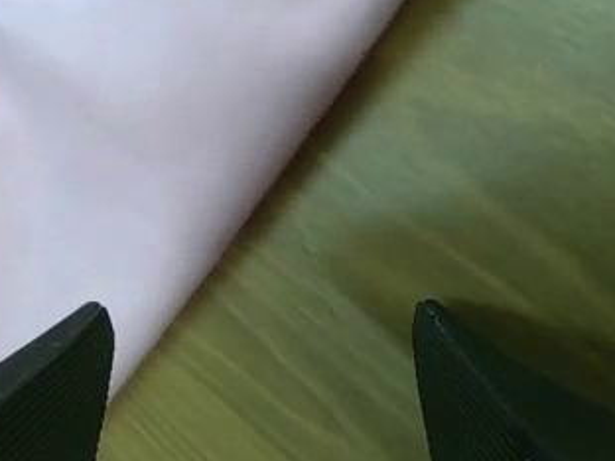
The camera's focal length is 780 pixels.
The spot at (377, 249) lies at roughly 0.156 metres from the camera.
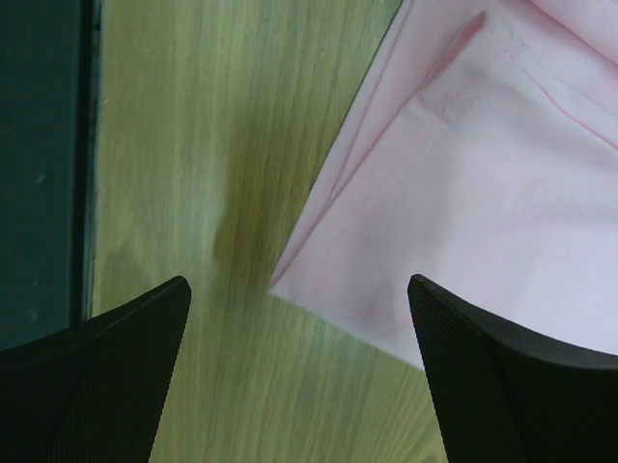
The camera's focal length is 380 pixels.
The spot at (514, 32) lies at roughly 0.143 metres from the camera.
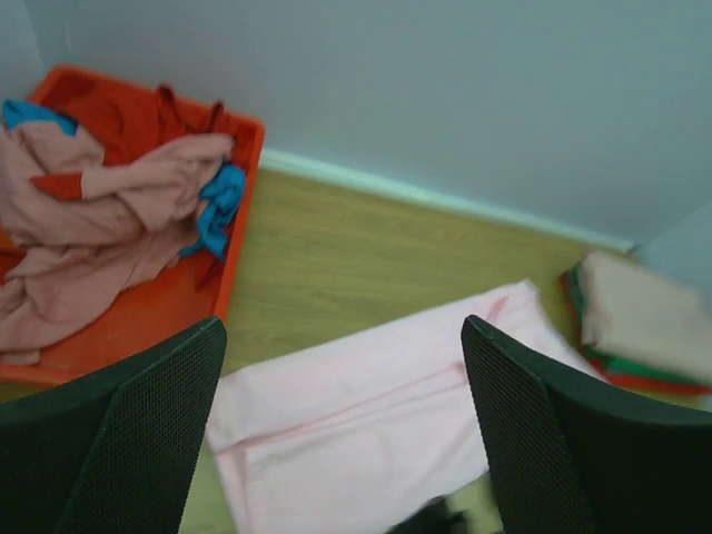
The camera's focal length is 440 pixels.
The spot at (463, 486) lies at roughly 0.545 metres from the camera.
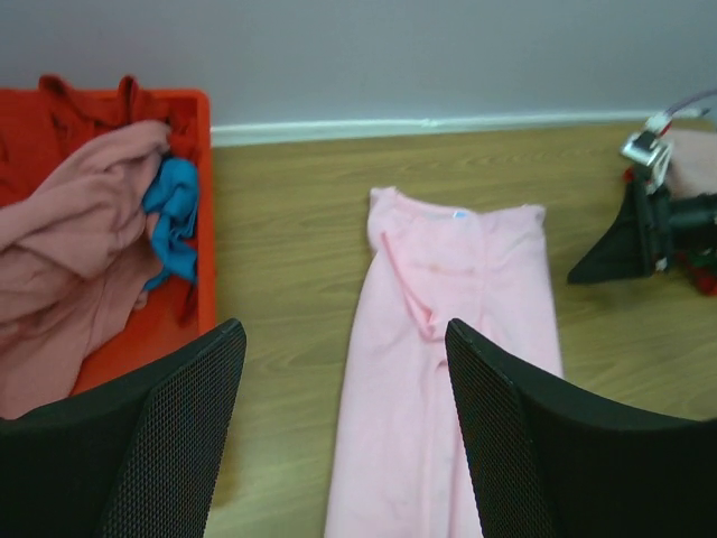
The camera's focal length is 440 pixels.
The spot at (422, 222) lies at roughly 0.550 metres from the camera.
